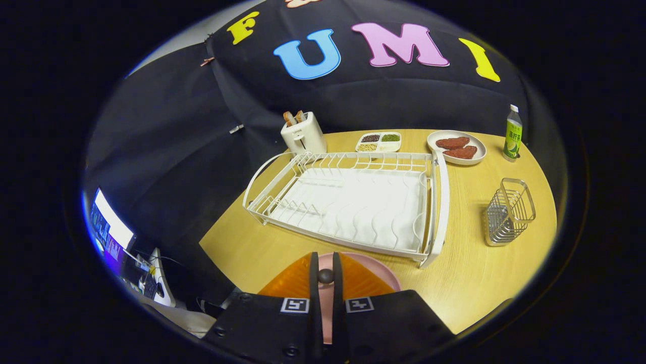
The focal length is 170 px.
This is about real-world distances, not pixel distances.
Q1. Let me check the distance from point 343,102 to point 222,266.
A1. 86.2 centimeters.

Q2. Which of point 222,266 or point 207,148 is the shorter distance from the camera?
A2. Point 222,266.

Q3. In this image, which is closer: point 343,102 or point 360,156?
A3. Point 360,156.

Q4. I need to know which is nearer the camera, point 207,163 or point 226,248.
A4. Point 226,248.

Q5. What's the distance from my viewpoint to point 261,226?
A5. 42.1 centimeters.

